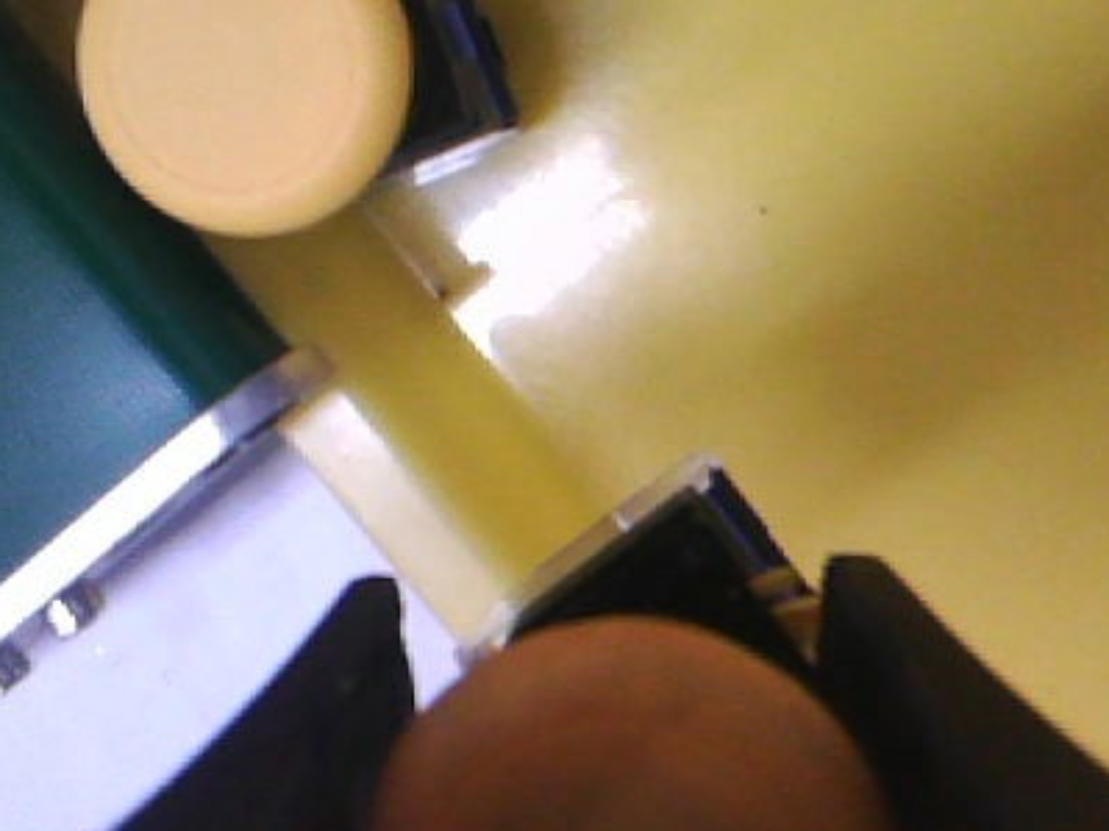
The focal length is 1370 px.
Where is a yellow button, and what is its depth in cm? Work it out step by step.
Pixel: (243, 56)
Endpoints: (79, 62), (409, 62)
Apparent size = 409 - 79 = 330 px
Actual size: about 3.8 cm
Depth = focal length * actual size / apparent size = 1370 * 3.8 / 330 = 15.8 cm
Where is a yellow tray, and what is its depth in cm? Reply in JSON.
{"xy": [1004, 48], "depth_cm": 22.1}
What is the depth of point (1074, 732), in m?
0.23
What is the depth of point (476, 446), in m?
0.22
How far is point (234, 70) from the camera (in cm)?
15.5
